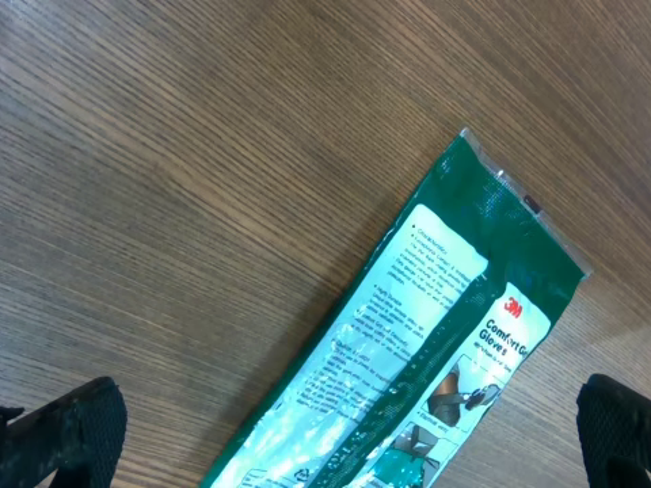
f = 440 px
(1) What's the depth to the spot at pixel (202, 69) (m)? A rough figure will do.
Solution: Depth: 0.19 m.
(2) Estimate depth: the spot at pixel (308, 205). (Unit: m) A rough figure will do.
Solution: Close to 0.21 m.
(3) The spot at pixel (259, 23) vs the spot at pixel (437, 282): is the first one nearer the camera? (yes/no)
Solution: yes
